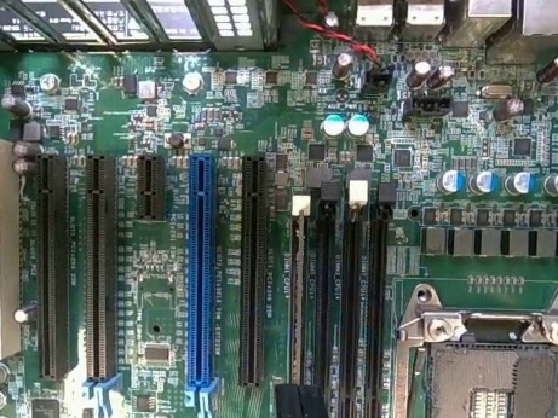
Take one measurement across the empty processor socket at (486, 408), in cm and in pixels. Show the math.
Physical size ≈ 4.8 cm
Edges: (431, 407), (553, 411)
Size in the image = √((553 - 431)² + (411 - 407)²) = 122 px
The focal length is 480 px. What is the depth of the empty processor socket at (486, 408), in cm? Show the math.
Distance = focal length · physical size / size in the image = 480 · 4.8 / 122 = 18.9 cm
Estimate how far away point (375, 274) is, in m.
0.19
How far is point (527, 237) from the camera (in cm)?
17.9
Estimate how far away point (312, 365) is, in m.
0.19
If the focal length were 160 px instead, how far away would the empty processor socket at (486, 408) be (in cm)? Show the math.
Distance = focal length · physical size / size in the image = 160 · 4.8 / 122 = 6.3 cm
